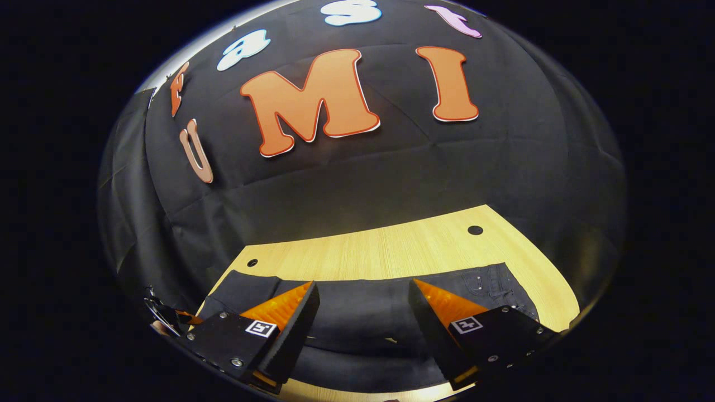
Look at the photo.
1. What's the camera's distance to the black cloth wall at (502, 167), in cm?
49.7 cm
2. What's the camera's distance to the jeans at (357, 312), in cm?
30.8 cm
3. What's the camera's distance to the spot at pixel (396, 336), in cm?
23.6 cm
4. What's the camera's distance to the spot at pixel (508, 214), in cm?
57.1 cm
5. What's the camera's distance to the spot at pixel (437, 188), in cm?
53.8 cm
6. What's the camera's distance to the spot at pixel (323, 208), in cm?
54.5 cm
